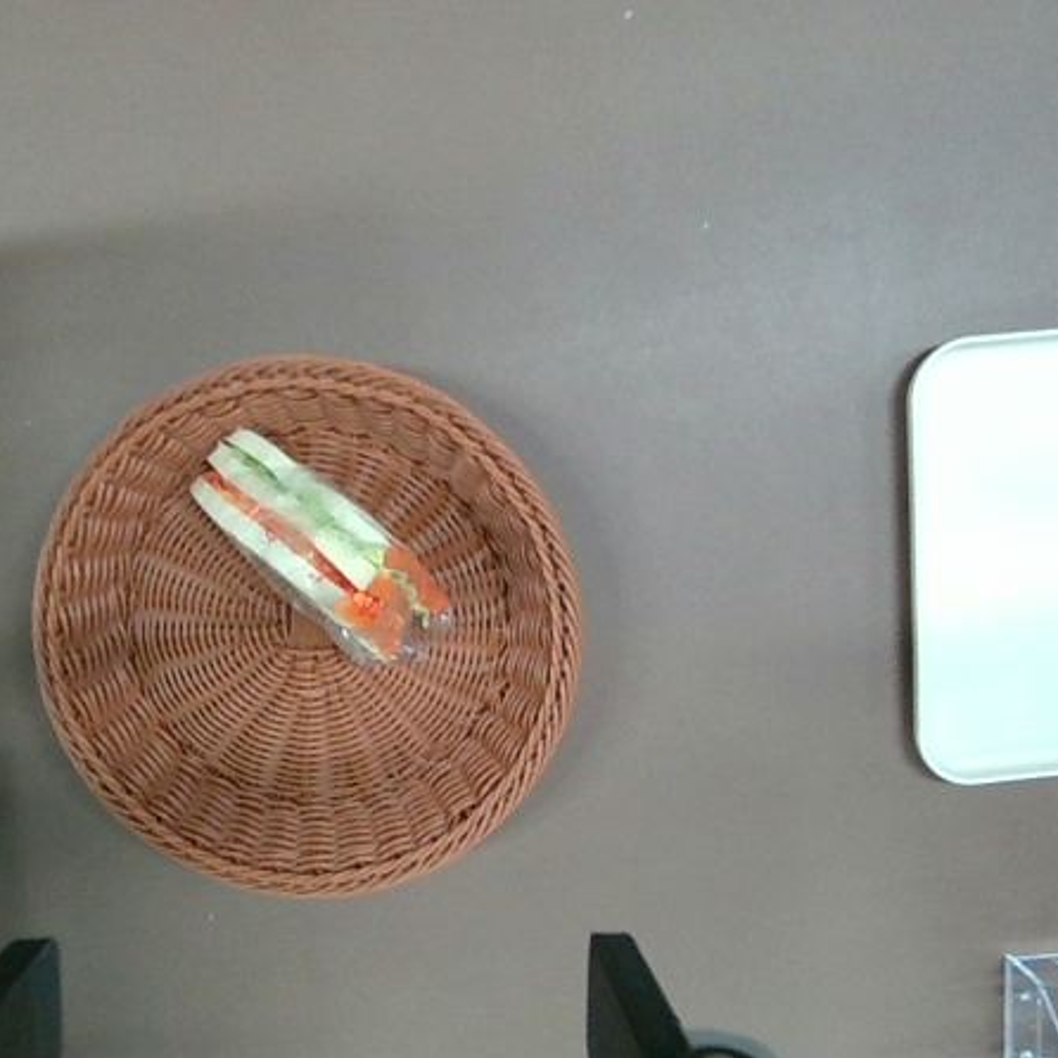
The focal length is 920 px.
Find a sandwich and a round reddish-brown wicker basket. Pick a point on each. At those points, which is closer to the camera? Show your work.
Sandwich: pixel (321, 549), depth ≈ 44.7 cm
Round reddish-brown wicker basket: pixel (164, 784), depth ≈ 51.2 cm
Comparison: 44.7 < 51.2
Closer: sandwich
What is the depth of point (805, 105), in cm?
51.5
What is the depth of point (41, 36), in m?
0.504
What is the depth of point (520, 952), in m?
0.567
